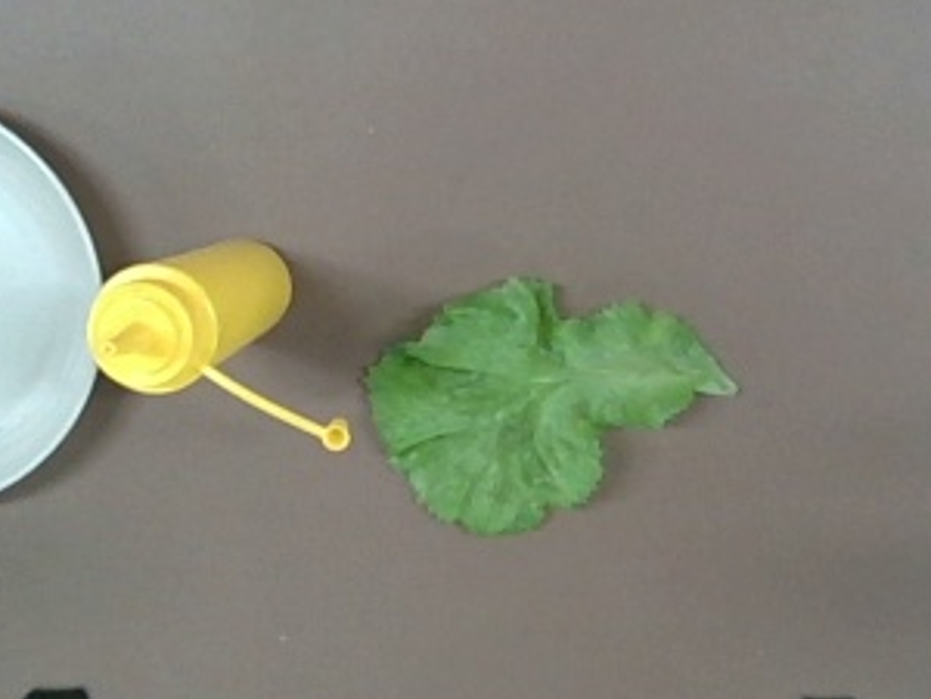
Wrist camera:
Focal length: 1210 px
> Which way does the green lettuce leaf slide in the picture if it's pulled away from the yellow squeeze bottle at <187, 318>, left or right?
Right
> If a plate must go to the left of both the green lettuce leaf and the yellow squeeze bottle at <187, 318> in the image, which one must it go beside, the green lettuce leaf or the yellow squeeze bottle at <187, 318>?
The yellow squeeze bottle
